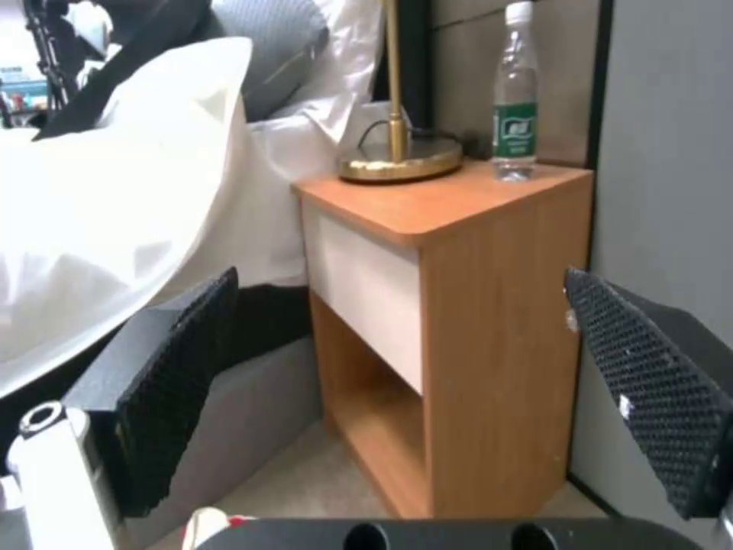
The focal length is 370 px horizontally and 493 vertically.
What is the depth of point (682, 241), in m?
0.480
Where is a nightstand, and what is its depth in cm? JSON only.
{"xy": [447, 348], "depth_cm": 45.7}
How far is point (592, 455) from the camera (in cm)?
67.1
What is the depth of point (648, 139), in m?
0.487
